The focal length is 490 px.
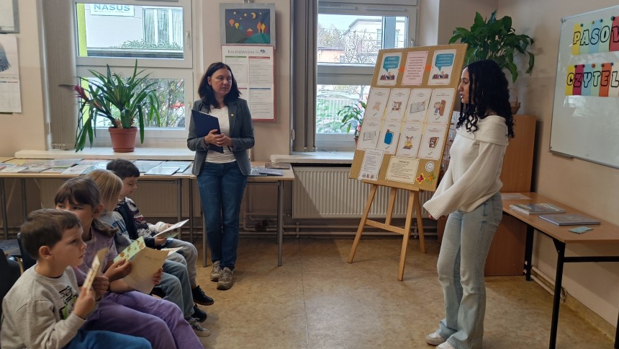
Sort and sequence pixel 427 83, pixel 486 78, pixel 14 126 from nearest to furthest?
pixel 486 78, pixel 427 83, pixel 14 126

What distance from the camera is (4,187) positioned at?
4190 millimetres

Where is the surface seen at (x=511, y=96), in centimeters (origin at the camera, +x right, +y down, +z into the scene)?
(166, -64, 395)

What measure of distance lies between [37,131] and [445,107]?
3357mm

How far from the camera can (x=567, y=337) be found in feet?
9.01

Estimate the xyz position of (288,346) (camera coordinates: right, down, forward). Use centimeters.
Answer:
(-11, 92, 263)

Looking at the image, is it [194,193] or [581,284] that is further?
[194,193]

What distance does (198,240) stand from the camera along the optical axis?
438cm

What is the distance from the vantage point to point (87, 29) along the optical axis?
442 centimetres

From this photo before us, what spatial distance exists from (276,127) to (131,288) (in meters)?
2.47

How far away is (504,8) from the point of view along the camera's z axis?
4147mm

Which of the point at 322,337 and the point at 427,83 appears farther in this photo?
the point at 427,83

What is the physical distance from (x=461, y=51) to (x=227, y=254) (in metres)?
2.17

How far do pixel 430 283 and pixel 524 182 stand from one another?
1.04 m

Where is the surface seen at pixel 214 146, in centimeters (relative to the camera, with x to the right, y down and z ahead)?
(-65, -19, 337)

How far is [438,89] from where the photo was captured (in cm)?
345

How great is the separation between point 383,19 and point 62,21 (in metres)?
2.85

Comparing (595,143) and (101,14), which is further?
(101,14)

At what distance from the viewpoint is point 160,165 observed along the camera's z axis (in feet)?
12.7

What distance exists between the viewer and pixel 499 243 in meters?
3.64

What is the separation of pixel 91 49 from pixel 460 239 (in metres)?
3.66

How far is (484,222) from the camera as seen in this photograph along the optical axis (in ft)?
7.78

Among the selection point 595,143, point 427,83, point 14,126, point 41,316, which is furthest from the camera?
point 14,126
